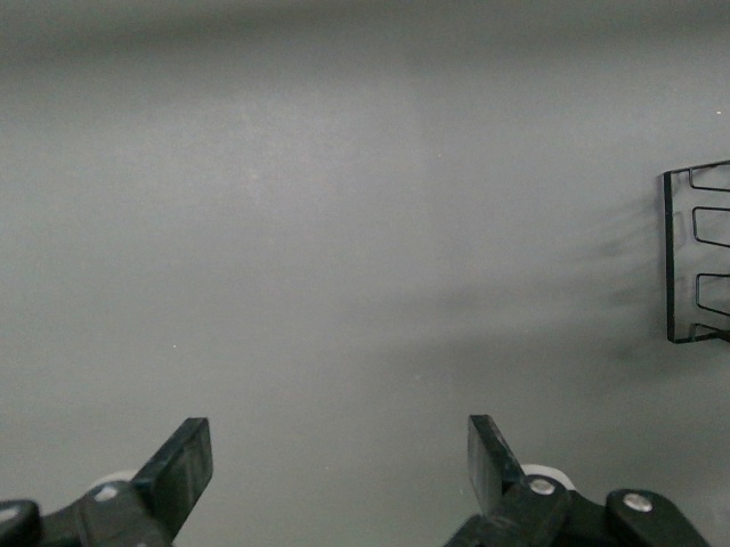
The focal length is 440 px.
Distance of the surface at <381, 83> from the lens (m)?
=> 0.536m
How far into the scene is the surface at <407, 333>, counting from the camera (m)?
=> 0.589m
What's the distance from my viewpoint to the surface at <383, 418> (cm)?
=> 60.9cm
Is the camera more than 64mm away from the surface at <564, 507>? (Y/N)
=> Y
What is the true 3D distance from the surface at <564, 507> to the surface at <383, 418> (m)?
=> 0.531m
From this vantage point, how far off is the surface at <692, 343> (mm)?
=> 592mm
